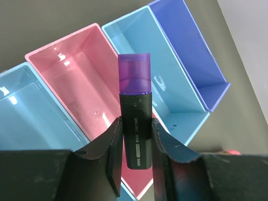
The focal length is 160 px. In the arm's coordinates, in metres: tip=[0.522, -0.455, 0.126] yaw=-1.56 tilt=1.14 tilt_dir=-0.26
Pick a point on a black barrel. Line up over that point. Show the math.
Black barrel: at (135, 125)
Spot straight below the gripper: (104, 125)
Error right in the picture ≈ -0.012 m (measured in the arm's xy plane; from this camera angle, the point appears right of the landing spot)
Error up in the picture ≈ -0.004 m
Picture right, in the arm's axes = (cos(yaw), sin(yaw)) = (cos(-1.56), sin(-1.56)) = (0.011, -1.000)
Picture up, in the arm's axes = (-sin(yaw), cos(yaw)) = (1.000, 0.011)
Move = error right × picture right + error up × picture up = -0.012 × (0.011, -1.000) + (-0.004) × (1.000, 0.011) = (-0.004, 0.012) m
Target = tip + move = (0.522, -0.455) + (-0.004, 0.012) = (0.518, -0.443) m
Distance to move = √((-0.004)² + 0.012²) = 0.013 m
Already lined up (within 0.02 m)? 0.013 < 0.02, so yes
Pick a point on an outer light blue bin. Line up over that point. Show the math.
Outer light blue bin: at (29, 117)
Spot straight below the gripper: (104, 125)
Error right in the picture ≈ -0.090 m
Error up in the picture ≈ 0.007 m
Picture right, in the arm's axes = (cos(yaw), sin(yaw)) = (cos(-1.56), sin(-1.56)) = (0.011, -1.000)
Picture up, in the arm's axes = (-sin(yaw), cos(yaw)) = (1.000, 0.011)
Move = error right × picture right + error up × picture up = -0.090 × (0.011, -1.000) + 0.007 × (1.000, 0.011) = (0.006, 0.090) m
Target = tip + move = (0.522, -0.455) + (0.006, 0.090) = (0.528, -0.365) m
Distance to move = √(0.006² + 0.090²) = 0.090 m
Already lined up (within 0.02 m)? 0.090 ≥ 0.02, so no
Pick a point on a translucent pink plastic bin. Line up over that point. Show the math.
Translucent pink plastic bin: at (71, 79)
Spot straight below the gripper: (104, 125)
Error right in the picture ≈ -0.049 m
Error up in the picture ≈ 0.058 m
Picture right, in the arm's axes = (cos(yaw), sin(yaw)) = (cos(-1.56), sin(-1.56)) = (0.011, -1.000)
Picture up, in the arm's axes = (-sin(yaw), cos(yaw)) = (1.000, 0.011)
Move = error right × picture right + error up × picture up = -0.049 × (0.011, -1.000) + 0.058 × (1.000, 0.011) = (0.057, 0.050) m
Target = tip + move = (0.522, -0.455) + (0.057, 0.050) = (0.579, -0.405) m
Distance to move = √(0.057² + 0.050²) = 0.076 m
Already lined up (within 0.02 m)? 0.076 ≥ 0.02, so no
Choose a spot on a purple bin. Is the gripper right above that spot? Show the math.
Purple bin: at (188, 46)
Spot straight below the gripper: (104, 125)
Error right in the picture ≈ 0.125 m
Error up in the picture ≈ 0.134 m
Picture right, in the arm's axes = (cos(yaw), sin(yaw)) = (cos(-1.56), sin(-1.56)) = (0.011, -1.000)
Picture up, in the arm's axes = (-sin(yaw), cos(yaw)) = (1.000, 0.011)
Move = error right × picture right + error up × picture up = 0.125 × (0.011, -1.000) + 0.134 × (1.000, 0.011) = (0.135, -0.124) m
Target = tip + move = (0.522, -0.455) + (0.135, -0.124) = (0.657, -0.579) m
Distance to move = √(0.135² + (-0.124)²) = 0.183 m
Lined up (within 0.02 m)? 0.183 ≥ 0.02, so no
